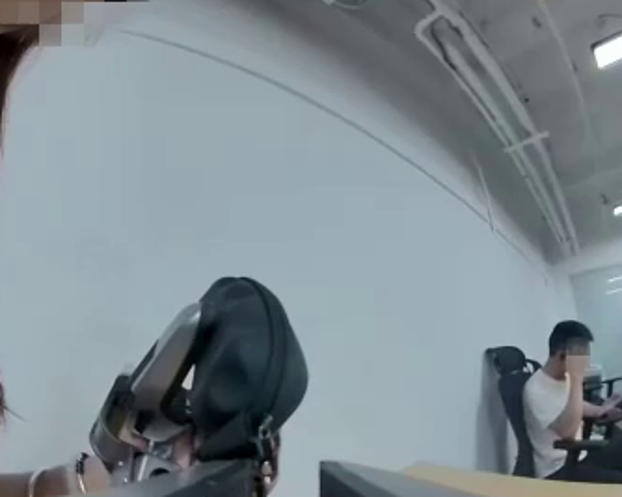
Could you figure out which of pixel (425, 133) and pixel (507, 166) is farther away? Use a full sentence.

Between pixel (425, 133) and pixel (507, 166), the object deeper in the scene is pixel (507, 166).

Depth comparison between pixel (283, 97) and pixel (486, 218): which is farther? Use a full sentence.

Given pixel (283, 97) and pixel (486, 218), the farther one from the lens is pixel (486, 218).

Range to pixel (73, 157)? Use a full sentence.

Pixel (73, 157) appears at a camera distance of 20.8 inches.

What distance separates pixel (28, 291) from the camera? Use a full sentence.

Relative to the camera, pixel (28, 291) sits at a depth of 15.2 inches.

Work out how far pixel (418, 363) is from the camera's viewpoint. Use a full sentence.

The range from the camera to pixel (418, 363) is 39.3 inches.

